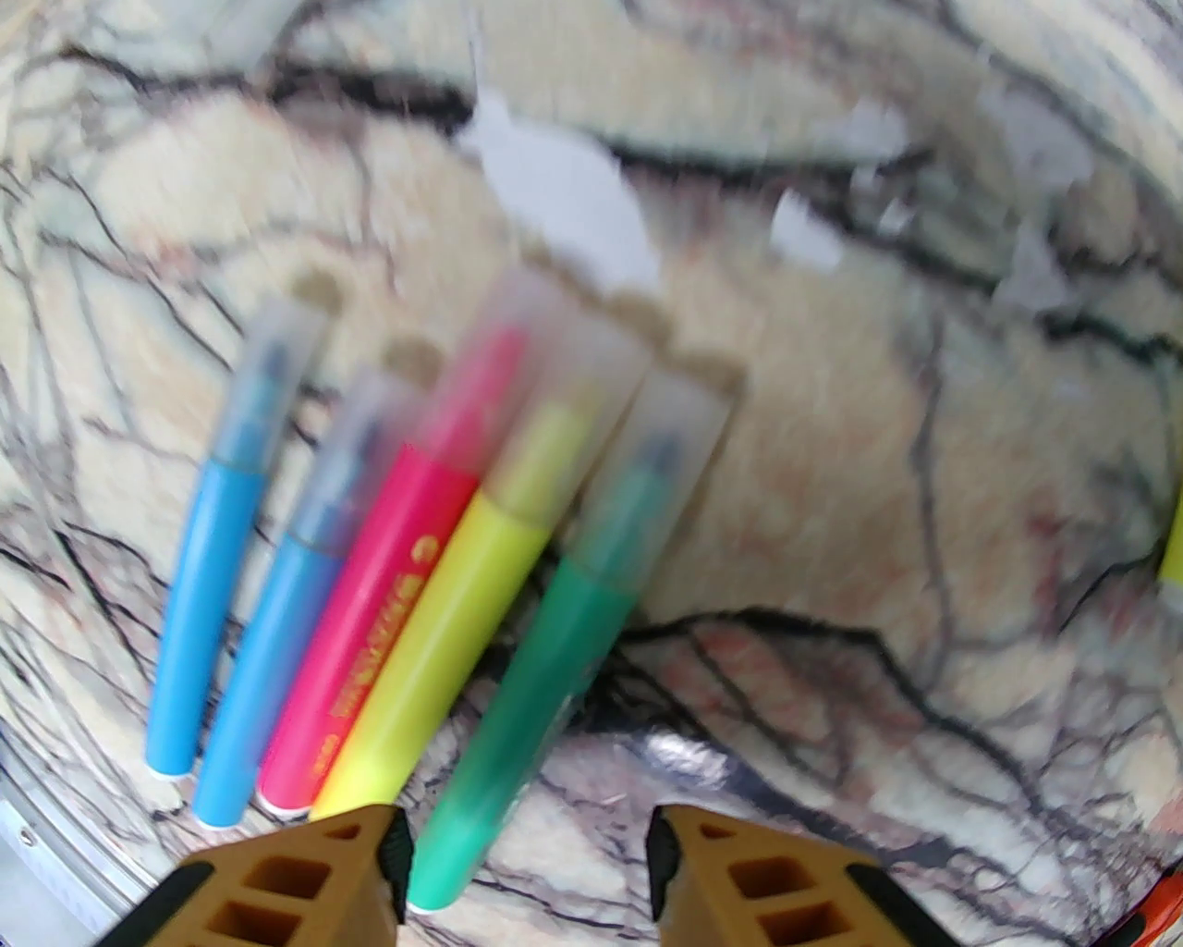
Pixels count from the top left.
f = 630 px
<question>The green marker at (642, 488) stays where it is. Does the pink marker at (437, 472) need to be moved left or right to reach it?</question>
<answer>Right</answer>
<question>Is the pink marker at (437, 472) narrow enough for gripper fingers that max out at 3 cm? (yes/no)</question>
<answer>Yes</answer>
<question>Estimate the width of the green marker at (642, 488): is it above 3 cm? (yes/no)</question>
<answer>No</answer>
